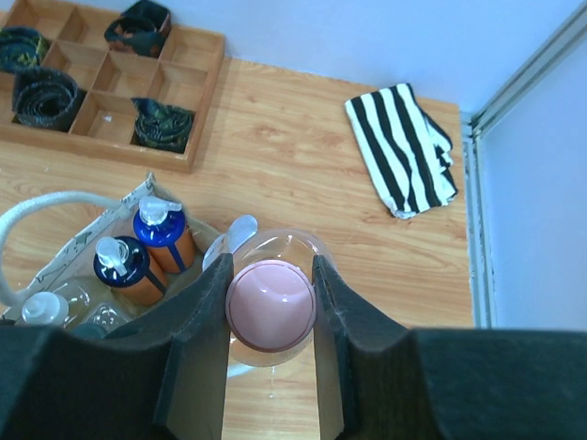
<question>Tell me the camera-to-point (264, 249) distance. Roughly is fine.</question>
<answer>I'd say 16 centimeters.</answer>
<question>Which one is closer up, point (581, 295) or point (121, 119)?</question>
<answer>Point (581, 295) is closer to the camera.</answer>
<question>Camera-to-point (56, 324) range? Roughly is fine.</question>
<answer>I'd estimate 32 centimeters.</answer>
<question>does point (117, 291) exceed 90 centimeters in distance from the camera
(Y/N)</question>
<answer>N</answer>
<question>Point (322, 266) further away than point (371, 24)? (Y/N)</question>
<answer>N</answer>
